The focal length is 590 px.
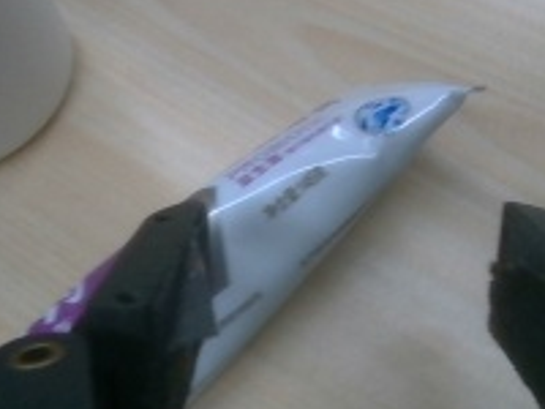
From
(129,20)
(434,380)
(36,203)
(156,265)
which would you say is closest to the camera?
(156,265)

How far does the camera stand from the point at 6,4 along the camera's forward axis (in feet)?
0.500

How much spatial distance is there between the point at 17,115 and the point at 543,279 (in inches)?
5.71

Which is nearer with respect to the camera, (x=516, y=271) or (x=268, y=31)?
(x=516, y=271)

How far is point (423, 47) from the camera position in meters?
0.180

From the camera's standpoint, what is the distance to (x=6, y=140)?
0.172 m

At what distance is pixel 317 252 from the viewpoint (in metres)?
0.139

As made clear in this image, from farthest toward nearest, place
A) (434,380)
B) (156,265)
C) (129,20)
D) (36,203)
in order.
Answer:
(129,20) → (36,203) → (434,380) → (156,265)

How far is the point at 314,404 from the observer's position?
142mm

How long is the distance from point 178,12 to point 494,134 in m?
0.108

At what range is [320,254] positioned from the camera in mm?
140

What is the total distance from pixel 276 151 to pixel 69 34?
0.100m

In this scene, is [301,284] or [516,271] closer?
[516,271]

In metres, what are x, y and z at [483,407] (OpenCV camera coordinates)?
(0.050, 0.048, 0.137)

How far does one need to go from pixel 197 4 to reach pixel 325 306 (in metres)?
0.110

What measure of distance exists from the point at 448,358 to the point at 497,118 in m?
0.071

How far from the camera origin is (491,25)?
18.1 cm

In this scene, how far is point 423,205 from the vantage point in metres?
0.159

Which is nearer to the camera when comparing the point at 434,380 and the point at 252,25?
the point at 434,380

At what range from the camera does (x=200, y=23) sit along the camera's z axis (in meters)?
0.193

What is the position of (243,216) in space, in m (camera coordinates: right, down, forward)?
(-0.005, 0.002, 0.114)

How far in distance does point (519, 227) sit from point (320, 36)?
0.111 metres

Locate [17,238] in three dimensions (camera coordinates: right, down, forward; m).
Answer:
(-0.071, 0.010, 0.169)
